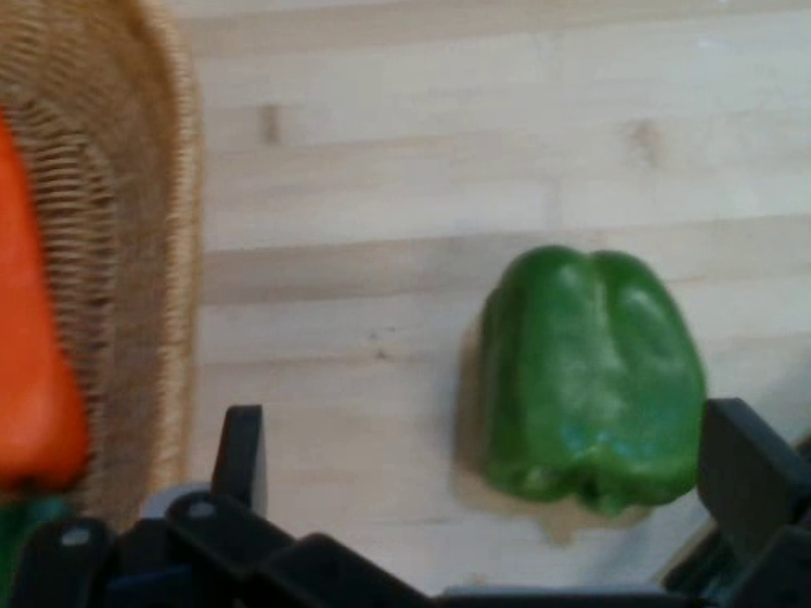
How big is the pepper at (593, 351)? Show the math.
Actual size ≈ 8.3 cm
Edges: (578, 500), (604, 251)
Size in the image = sqrt((604 - 578)^2 + (500 - 251)^2) = 250 px
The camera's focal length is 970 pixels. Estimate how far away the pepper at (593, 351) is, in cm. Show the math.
Distance from the camera = focal length * actual size / size in the image = 970 * 8.3 / 250 = 32.2 cm
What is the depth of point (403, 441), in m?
0.359
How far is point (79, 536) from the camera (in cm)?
12.1
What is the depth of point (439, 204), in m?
0.400
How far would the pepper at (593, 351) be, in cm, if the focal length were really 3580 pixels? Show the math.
Distance from the camera = focal length * actual size / size in the image = 3580 * 8.3 / 250 = 118.9 cm
